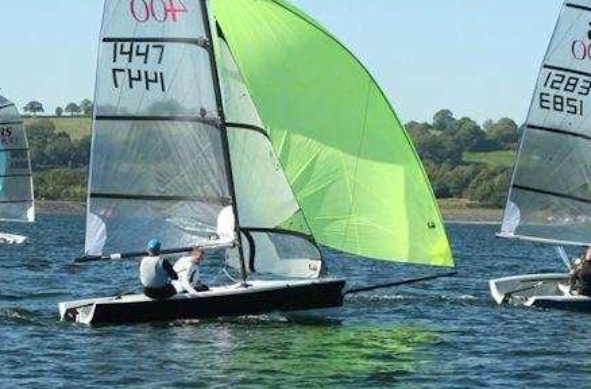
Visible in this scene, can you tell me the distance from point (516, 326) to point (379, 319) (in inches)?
123

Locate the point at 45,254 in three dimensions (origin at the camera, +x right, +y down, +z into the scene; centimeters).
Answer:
(-1174, 281, 6917)

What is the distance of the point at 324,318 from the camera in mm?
31886

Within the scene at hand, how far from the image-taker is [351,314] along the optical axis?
34.5 meters

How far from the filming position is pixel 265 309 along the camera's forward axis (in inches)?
1178

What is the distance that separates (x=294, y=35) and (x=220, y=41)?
1.61 metres

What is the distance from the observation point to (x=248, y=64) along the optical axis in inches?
1240

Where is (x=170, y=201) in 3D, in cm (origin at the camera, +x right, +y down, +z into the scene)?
(-264, 15, 3104)

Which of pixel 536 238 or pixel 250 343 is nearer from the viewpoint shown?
pixel 250 343

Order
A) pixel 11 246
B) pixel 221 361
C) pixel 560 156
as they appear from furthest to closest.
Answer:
pixel 11 246, pixel 560 156, pixel 221 361

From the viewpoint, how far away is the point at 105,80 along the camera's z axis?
30.2 m

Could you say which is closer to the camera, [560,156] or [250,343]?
[250,343]

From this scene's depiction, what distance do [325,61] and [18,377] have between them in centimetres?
1062

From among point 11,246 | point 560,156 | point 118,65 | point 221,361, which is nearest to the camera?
point 221,361

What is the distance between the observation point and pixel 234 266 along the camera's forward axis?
3158 cm

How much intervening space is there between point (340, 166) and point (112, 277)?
22407mm

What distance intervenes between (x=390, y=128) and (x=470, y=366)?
661 cm

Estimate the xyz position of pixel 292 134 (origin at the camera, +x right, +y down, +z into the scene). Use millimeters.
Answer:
(-72, -1285, 31319)

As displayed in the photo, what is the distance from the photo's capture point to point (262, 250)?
102 ft

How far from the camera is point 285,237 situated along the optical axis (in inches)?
1222

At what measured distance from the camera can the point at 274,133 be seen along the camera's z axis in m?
31.4

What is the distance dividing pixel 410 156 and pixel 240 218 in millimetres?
3872

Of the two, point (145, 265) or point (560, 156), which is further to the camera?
point (560, 156)
